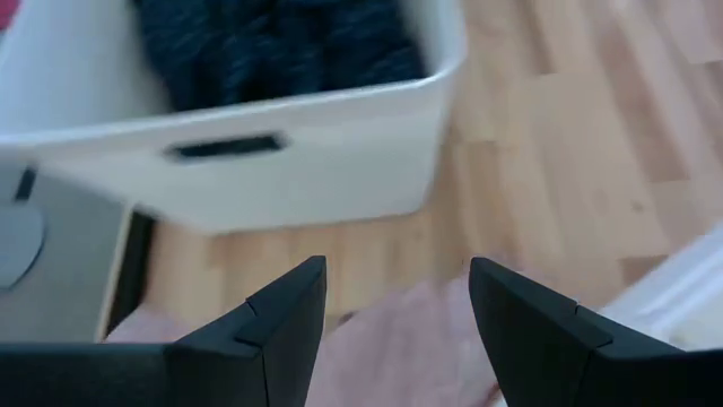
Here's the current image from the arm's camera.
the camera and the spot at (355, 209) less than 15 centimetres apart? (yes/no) No.
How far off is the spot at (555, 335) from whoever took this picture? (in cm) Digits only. 6.5
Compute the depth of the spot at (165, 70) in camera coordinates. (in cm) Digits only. 30.5
